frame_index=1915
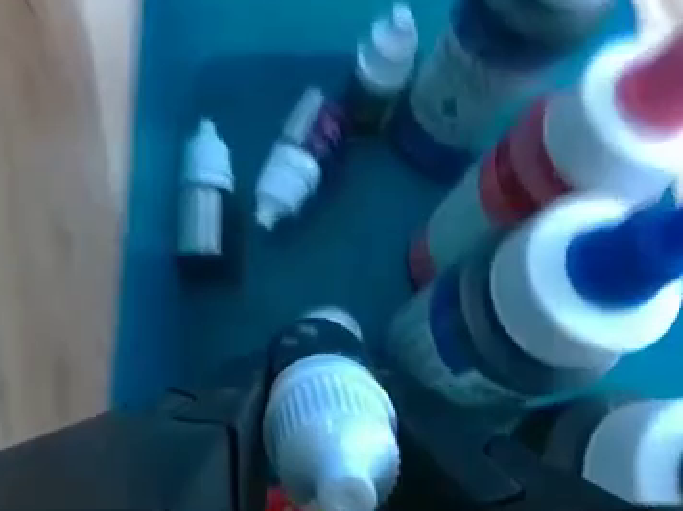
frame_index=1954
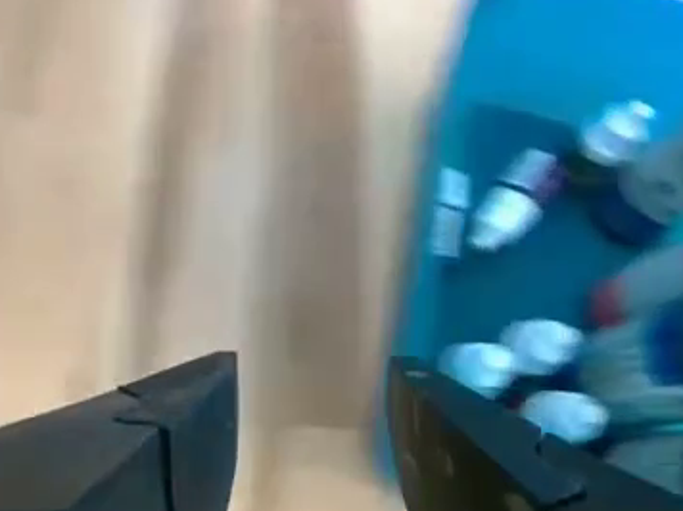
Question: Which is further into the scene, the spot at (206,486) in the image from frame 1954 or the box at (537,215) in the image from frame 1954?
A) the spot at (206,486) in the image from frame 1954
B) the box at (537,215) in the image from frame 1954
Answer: B

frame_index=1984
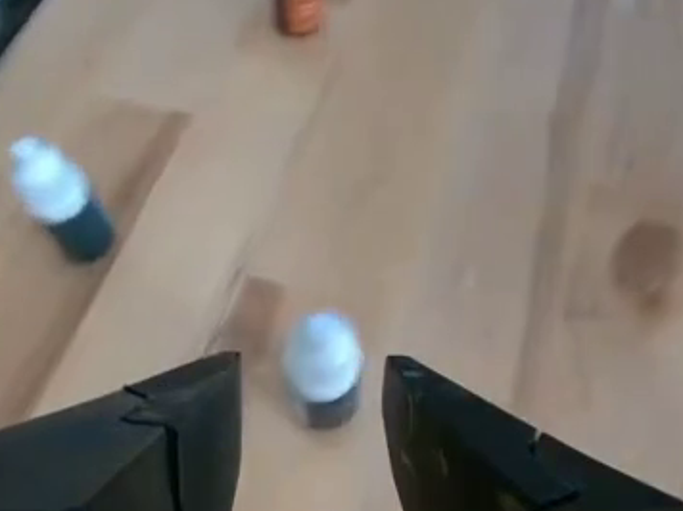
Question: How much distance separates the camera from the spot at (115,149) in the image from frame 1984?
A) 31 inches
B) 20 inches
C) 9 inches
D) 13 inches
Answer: C

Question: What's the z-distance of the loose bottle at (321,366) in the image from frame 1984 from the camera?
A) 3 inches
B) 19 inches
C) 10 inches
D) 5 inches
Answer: D

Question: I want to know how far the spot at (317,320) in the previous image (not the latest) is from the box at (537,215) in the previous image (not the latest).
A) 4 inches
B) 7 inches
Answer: A

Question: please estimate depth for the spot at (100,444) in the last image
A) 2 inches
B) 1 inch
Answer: A

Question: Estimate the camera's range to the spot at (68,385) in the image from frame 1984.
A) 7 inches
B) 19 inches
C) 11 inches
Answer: A

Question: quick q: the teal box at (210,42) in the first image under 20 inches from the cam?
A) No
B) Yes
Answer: B

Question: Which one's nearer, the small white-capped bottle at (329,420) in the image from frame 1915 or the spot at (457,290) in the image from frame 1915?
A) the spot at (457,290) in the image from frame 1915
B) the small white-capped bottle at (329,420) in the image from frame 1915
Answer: B

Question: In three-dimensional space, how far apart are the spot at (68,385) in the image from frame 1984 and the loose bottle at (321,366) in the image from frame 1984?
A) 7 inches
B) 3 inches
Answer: B

